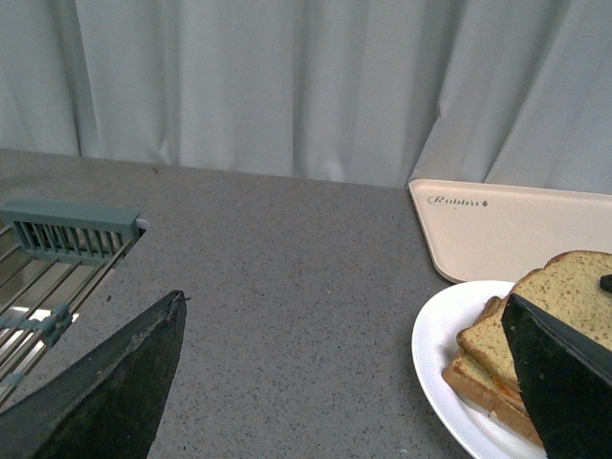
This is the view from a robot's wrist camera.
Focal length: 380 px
Measured left/right from the fingertips, the plate seen at 453,310 sits 0.14 m right.
The estimated depth of the plate seen at 453,310 from the camera is 0.38 m.
